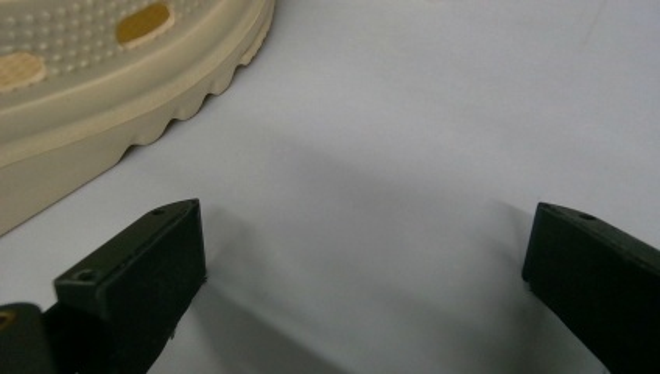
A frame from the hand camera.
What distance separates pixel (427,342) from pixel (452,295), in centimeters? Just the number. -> 1.6
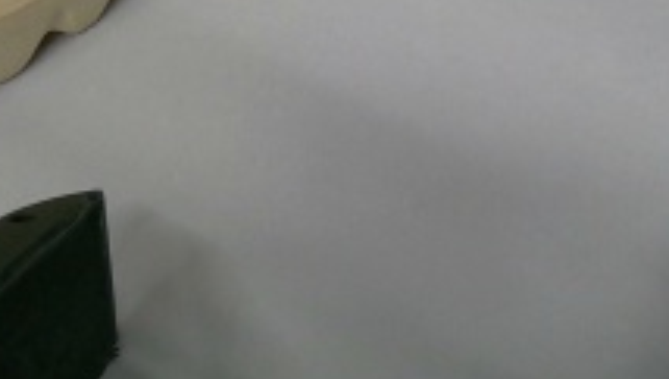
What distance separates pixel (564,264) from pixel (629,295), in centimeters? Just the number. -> 1.1
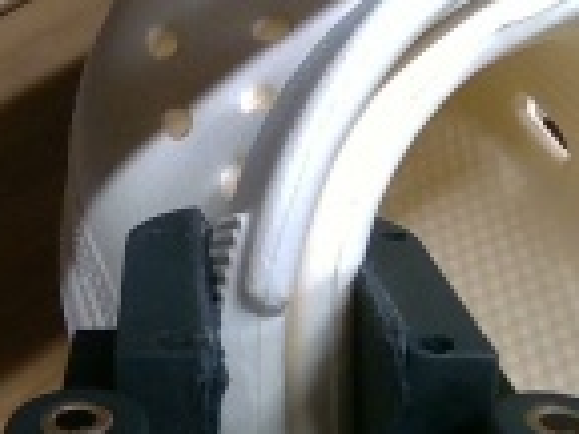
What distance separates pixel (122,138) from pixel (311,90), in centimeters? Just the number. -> 6.9
